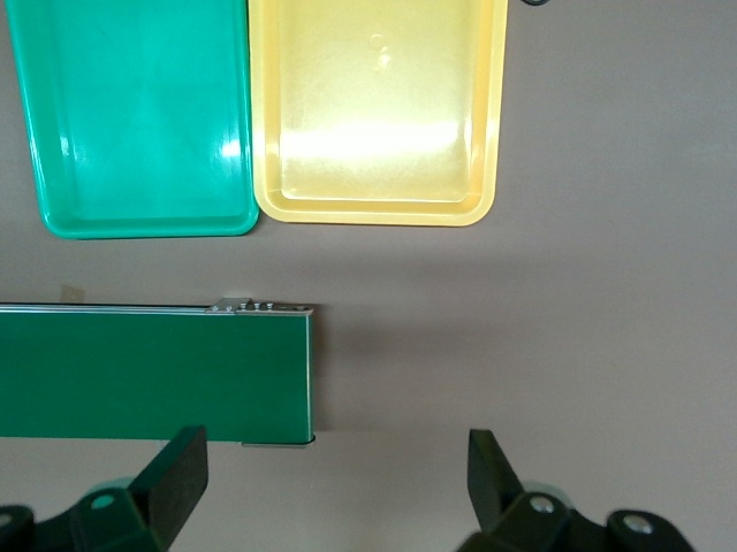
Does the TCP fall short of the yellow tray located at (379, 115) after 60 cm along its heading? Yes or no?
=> No
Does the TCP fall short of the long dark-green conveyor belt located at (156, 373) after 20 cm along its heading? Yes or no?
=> Yes
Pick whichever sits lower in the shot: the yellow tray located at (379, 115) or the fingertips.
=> The fingertips
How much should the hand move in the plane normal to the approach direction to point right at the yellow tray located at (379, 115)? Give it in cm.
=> Right 2.3 cm, then up 20.2 cm
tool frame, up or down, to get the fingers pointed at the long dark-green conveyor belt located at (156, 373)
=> Down
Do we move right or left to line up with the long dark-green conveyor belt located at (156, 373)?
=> Left
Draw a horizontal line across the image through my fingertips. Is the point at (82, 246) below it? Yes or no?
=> No
